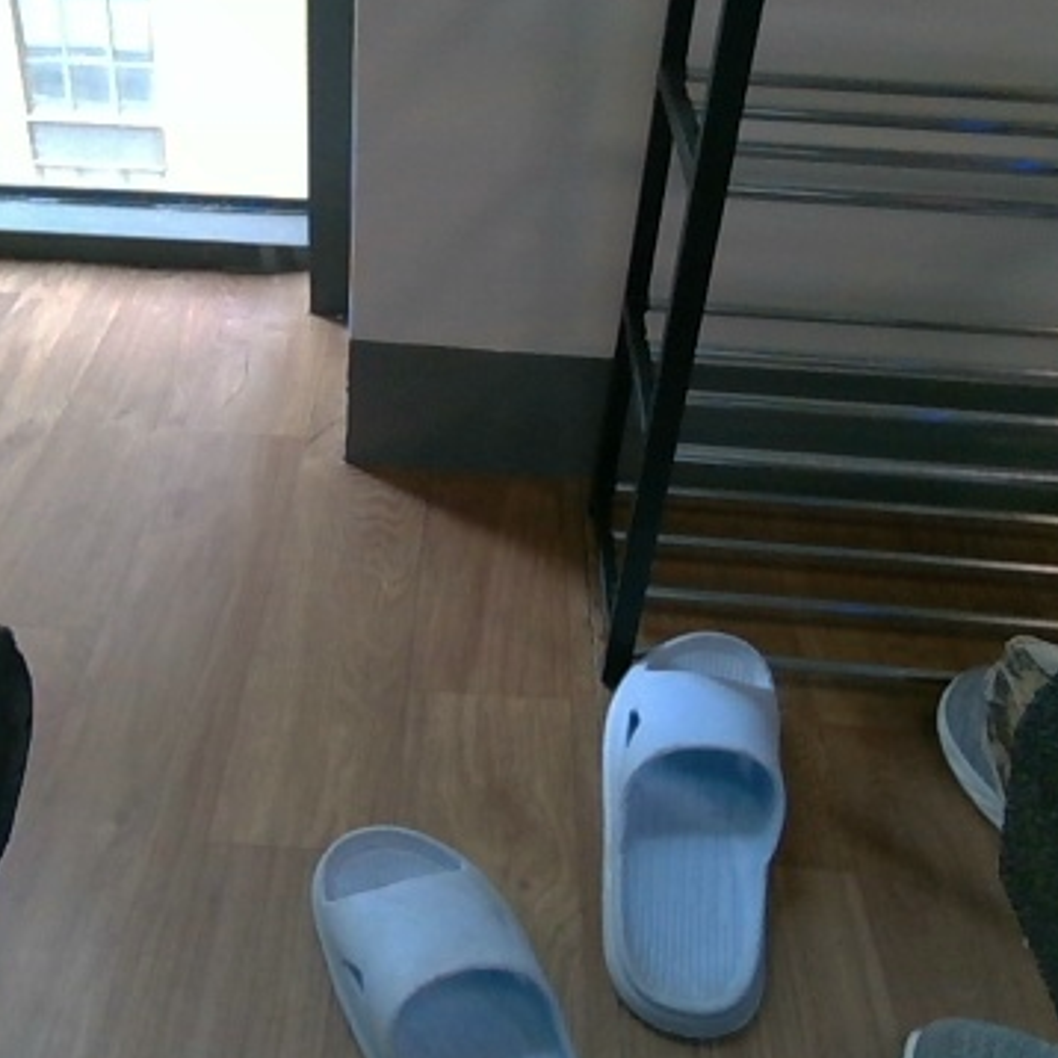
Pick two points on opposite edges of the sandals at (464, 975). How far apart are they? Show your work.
Physical size ≈ 9.5 cm
Edge pixels: (350, 1021), (531, 949)
Size in the image = sqrt((531 - 350)^2 + (1021 - 949)^2) = 195 px
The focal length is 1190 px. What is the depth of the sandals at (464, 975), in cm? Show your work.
Distance = focal length * physical size / size in the image = 1190 * 9.5 / 195 = 58.0 cm
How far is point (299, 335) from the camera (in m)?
1.148
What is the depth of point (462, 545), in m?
0.866
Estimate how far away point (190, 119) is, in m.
1.443
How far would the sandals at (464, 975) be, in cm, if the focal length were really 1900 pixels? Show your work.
Distance = focal length * physical size / size in the image = 1900 * 9.5 / 195 = 92.6 cm
